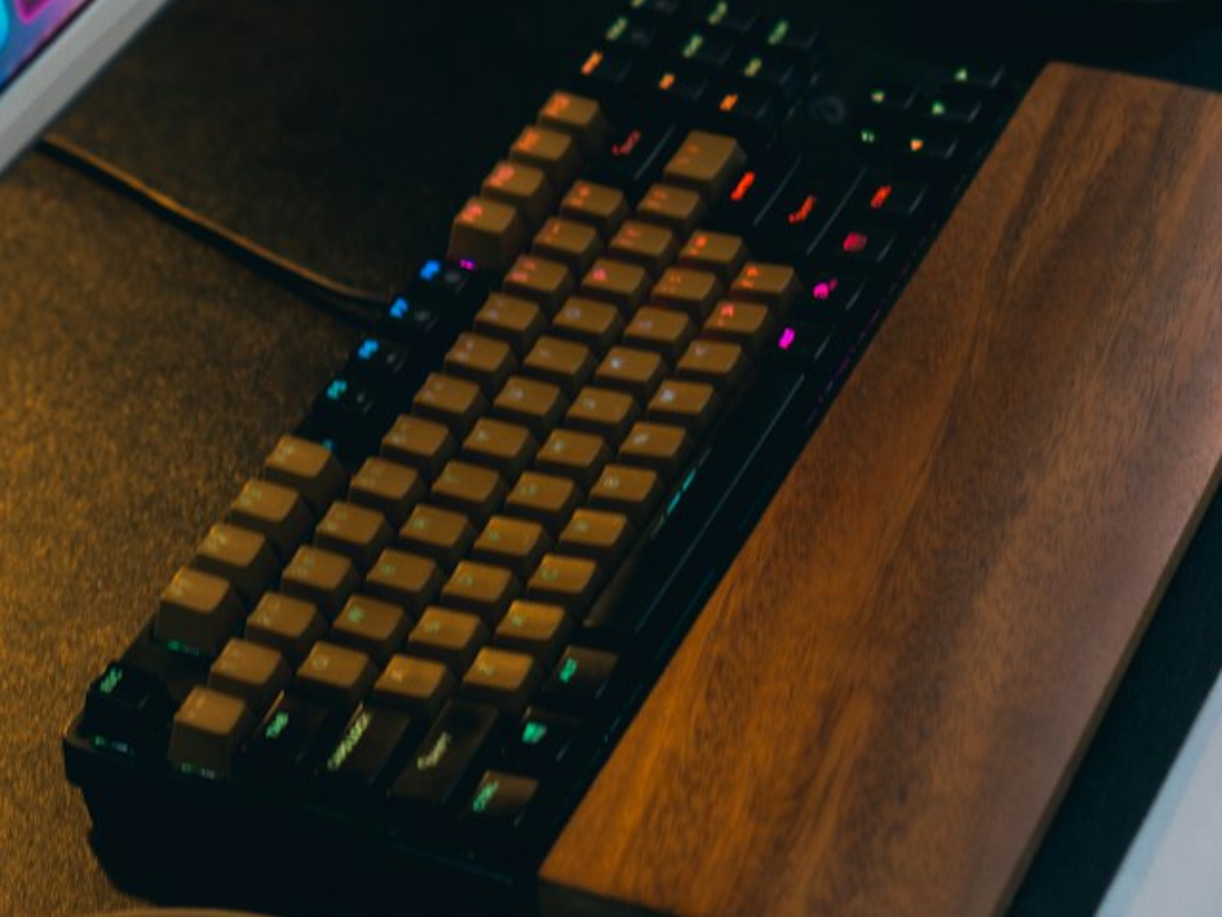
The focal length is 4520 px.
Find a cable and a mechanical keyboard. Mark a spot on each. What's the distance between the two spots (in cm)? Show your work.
Cable: at (218, 235), depth ~ 132.7 cm
Mechanical keyboard: at (529, 467), depth ~ 117.4 cm
Offset in the image plane ~ 9.7 cm
Depth offset = 132.7 - 117.4 = 15.3 cm
Distance = sqrt(offset in the image plane**2 + depth offset**2) = sqrt(9.7**2 + 15.3**2) = 18.1 cm
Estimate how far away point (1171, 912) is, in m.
1.094
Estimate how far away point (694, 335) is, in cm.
121.6
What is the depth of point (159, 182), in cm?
135.7
